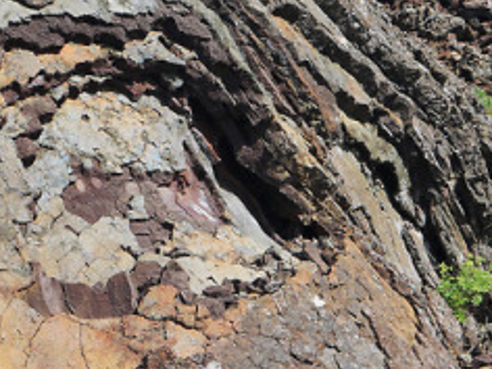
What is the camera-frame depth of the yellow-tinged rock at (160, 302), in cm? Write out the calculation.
Edges: (139, 302), (179, 302)
Physical size parallel to the image plane ≈ 32.7 cm
Size in the image = 179 - 139 = 40 px
Focal length ≈ 1020 px
Depth = focal length · physical size / size in the image = 1020 · 32.7 / 40 = 833.9 cm
